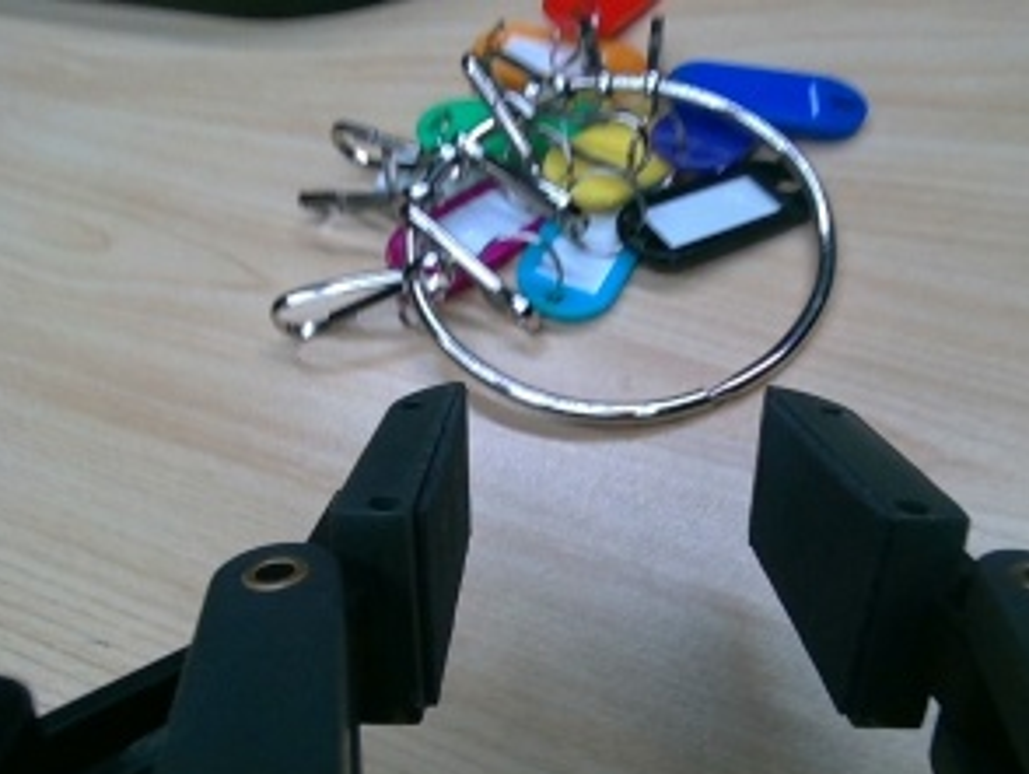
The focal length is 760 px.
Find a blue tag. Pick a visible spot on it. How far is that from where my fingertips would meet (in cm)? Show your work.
Where the fingertips would meet: at (611, 464), depth ~ 11.2 cm
Blue tag: at (572, 274), depth ~ 15.7 cm
Ahead = object depth - fingertip depth = 15.7 - 11.2 = 4.5 cm
Right of the fingertips ~ -0.5 cm
Down from the fingertips ~ -3.6 cm
Distance = sqrt(ahead**2 + right**2 + down**2) = sqrt(4.5**2 + (-0.5)**2 + (-3.6)**2) = 5.8 cm
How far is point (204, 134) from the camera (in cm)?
20.5
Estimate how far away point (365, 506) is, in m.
0.073
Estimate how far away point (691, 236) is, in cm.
15.7
